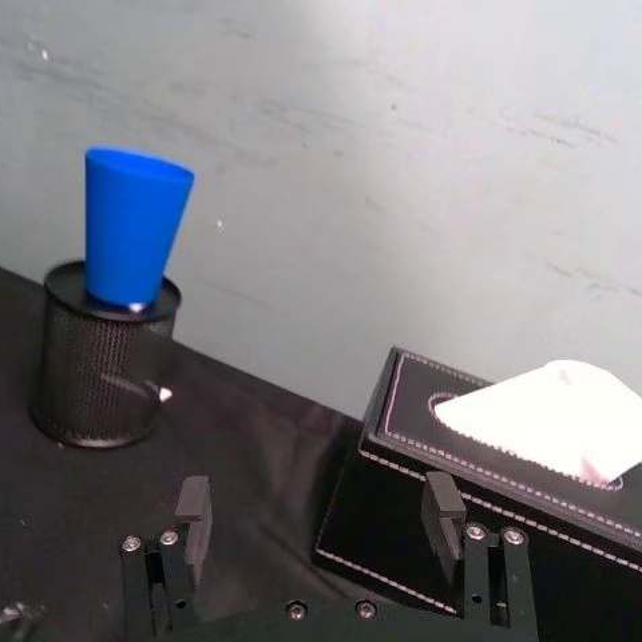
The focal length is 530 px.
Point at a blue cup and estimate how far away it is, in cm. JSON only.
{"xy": [138, 193], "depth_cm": 28.1}
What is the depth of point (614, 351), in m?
0.608
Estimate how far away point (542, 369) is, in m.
0.299
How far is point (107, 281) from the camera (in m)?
0.308
